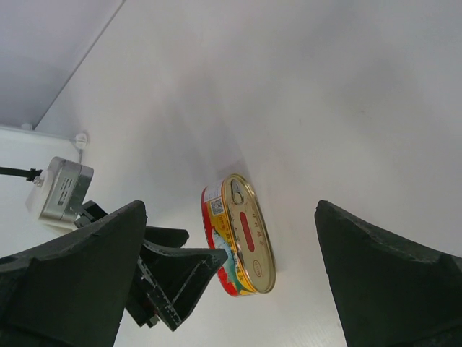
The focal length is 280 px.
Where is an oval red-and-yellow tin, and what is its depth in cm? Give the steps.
Pixel: (232, 213)
Opposite edges: (221, 180), (253, 293)
Size in pixels = √((253 - 221)² + (293 - 180)²) = 117 px
Physical size ≈ 13.3 cm
Depth = focal length × physical size / size in pixels = 280 × 13.3 / 117 = 31.8 cm
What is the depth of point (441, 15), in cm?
27.9
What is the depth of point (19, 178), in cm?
53.0
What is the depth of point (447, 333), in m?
0.06
